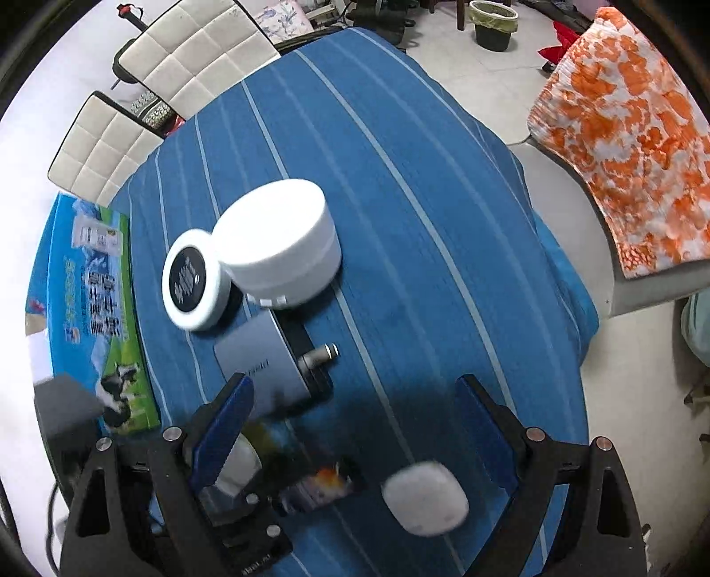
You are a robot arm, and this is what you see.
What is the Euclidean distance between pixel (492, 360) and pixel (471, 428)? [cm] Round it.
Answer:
7 cm
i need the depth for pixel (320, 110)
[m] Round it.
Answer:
0.19 m
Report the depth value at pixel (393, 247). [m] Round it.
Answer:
0.16 m
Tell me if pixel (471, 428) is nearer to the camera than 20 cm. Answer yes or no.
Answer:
yes
